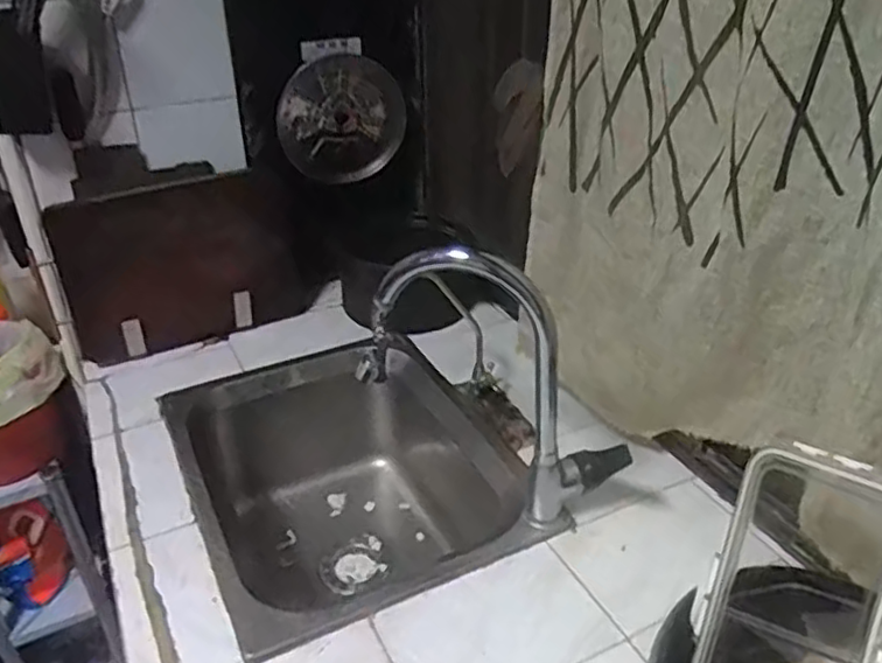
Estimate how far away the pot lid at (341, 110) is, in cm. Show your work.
Endpoints: (341, 53), (341, 184)
Physical span ≈ 23.6 cm
Span in pixels = 184 − 53 = 131 px
Focal length ≈ 750 px
Depth = focal length × physical span / span in pixels = 750 × 23.6 / 131 = 135.1 cm
